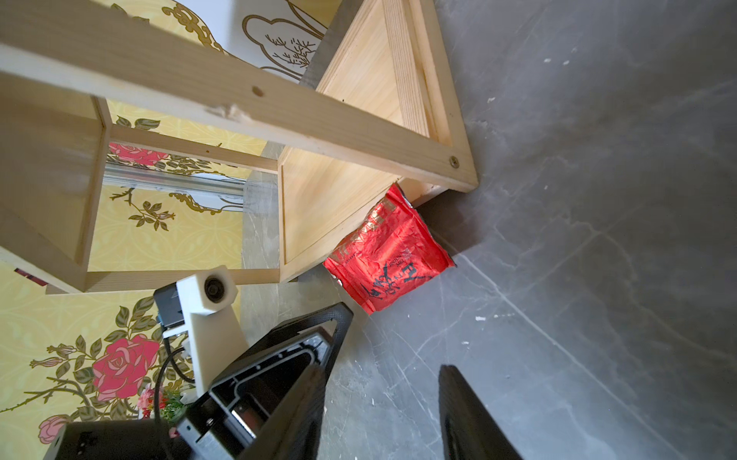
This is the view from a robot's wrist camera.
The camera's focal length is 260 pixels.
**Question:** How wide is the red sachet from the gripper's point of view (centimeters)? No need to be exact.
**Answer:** To fit around the red sachet, the fingers should spread 5 cm.

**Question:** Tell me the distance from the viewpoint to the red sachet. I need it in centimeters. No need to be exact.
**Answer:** Looking through the camera, the red sachet is about 16 cm away.

